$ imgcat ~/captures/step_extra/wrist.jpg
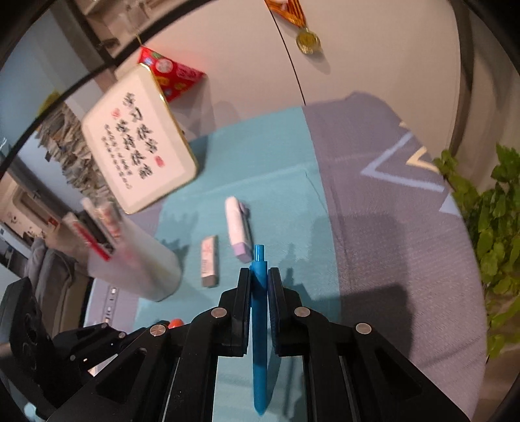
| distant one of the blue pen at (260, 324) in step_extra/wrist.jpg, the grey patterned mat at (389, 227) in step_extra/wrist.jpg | the grey patterned mat |
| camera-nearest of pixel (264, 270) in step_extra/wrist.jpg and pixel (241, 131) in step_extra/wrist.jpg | pixel (264, 270) in step_extra/wrist.jpg |
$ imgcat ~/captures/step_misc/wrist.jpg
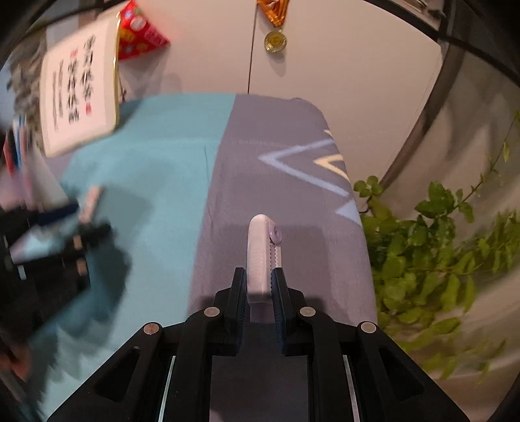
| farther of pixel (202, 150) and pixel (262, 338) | pixel (202, 150) |
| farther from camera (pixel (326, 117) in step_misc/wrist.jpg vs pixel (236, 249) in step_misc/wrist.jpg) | pixel (326, 117) in step_misc/wrist.jpg |
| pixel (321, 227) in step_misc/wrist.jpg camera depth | 18 cm |
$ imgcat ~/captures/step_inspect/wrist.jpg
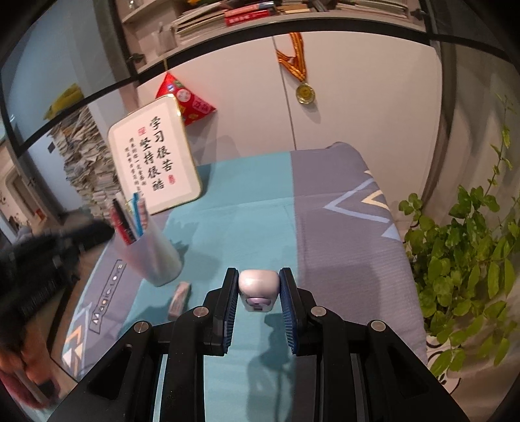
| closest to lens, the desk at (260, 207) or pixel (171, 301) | pixel (171, 301) |
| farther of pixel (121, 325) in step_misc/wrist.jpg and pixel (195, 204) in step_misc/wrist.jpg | pixel (195, 204) in step_misc/wrist.jpg |
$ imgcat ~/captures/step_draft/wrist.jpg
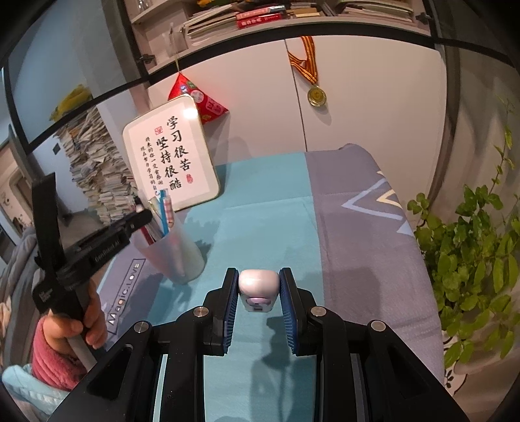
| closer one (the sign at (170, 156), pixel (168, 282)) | pixel (168, 282) |
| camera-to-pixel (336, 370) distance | 5 cm |
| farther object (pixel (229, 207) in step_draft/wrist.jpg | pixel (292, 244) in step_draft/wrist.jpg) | pixel (229, 207) in step_draft/wrist.jpg |
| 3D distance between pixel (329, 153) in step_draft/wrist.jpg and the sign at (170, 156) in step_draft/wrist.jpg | 37 cm |
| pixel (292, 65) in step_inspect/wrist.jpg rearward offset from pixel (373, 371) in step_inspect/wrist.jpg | 38 cm |
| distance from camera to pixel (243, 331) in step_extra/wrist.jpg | 7 cm |
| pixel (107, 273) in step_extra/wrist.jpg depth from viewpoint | 14 cm |
